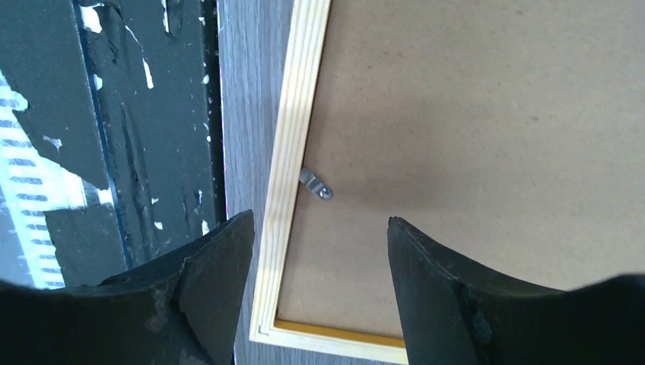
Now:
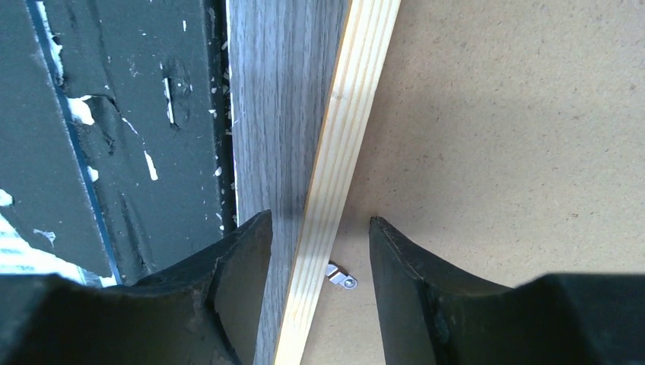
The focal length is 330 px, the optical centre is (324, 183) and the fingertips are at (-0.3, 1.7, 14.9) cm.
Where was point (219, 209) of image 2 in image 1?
[206, 119]
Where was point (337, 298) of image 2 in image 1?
[314, 211]
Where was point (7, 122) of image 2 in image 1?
[29, 26]
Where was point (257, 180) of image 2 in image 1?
[240, 89]
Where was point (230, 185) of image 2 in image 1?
[217, 95]
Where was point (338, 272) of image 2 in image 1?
[313, 178]
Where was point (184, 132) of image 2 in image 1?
[177, 40]
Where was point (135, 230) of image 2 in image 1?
[132, 143]
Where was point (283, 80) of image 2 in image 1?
out of view
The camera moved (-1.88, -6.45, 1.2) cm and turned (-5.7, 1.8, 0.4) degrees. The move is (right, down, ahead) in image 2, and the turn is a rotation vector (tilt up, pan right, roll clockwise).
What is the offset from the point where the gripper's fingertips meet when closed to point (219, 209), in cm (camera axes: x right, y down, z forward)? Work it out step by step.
Same point in image 1: (206, 119)
Lens distortion: small
With the camera's turn undone = (206, 119) rotated by (5.7, -1.8, -0.4) degrees = (190, 84)
Disparity in y = 84 − 209 = -125 px
Pixels from centre = 84 − 183 = -99 px
Depth = (focal length × move down − pixels from centre × move ahead) ÷ disparity = (330 × (-6.45) − (-99) × 1.2) ÷ (-125) = (-2128.5 − (-118.8)) ÷ (-125) = -2009.7 ÷ (-125) = 16.1 cm
Right of the camera = (x − centre x) × depth ÷ focal length = (219 − 324) × 16.1 ÷ 330 = -5.1 cm
Down from the camera = (y − centre y) × depth ÷ focal length = (209 − 183) × 16.1 ÷ 330 = 1.3 cm
From the fingertips = (right, down, depth) − fingertips = (-5.1, 1.3, 16.1) − (-0.3, 1.7, 14.9) = (-4.8, -0.4, 1.2) cm
Between the fingers? maybe
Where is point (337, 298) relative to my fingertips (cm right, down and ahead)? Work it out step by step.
Same point in image 1: (314, 211)
Lens distortion: small
With the camera's turn undone = (314, 211) rotated by (5.7, -1.8, -0.4) degrees = (304, 178)
Disparity in y = 178 − 298 = -120 px
Pixels from centre = 178 − 183 = -5 px
Depth = (focal length × move down − pixels from centre × move ahead) ÷ disparity = (330 × (-6.45) − (-5) × 1.2) ÷ (-120) = (-2128.5 − (-6)) ÷ (-120) = -2122.5 ÷ (-120) = 17.7 cm
Right of the camera = (x − centre x) × depth ÷ focal length = (337 − 324) × 17.7 ÷ 330 = 0.7 cm
Down from the camera = (y − centre y) × depth ÷ focal length = (298 − 183) × 17.7 ÷ 330 = 6.2 cm
From the fingertips = (right, down, depth) − fingertips = (0.7, 6.2, 17.7) − (-0.3, 1.7, 14.9) = (1.0, 4.5, 2.8) cm
Between the fingers? no
